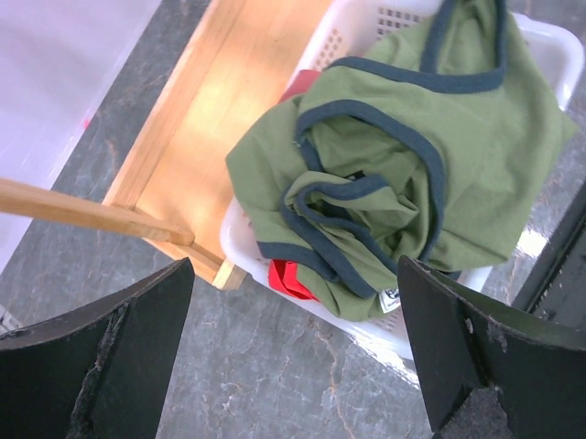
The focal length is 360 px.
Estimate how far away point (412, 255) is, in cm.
30.4
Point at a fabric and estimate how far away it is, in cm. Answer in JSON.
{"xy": [417, 150], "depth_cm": 28.1}
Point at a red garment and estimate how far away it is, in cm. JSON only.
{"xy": [284, 281], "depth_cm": 34.3}
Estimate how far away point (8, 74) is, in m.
0.514
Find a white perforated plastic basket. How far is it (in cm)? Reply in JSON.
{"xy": [352, 25], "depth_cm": 43.1}
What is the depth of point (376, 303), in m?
0.338
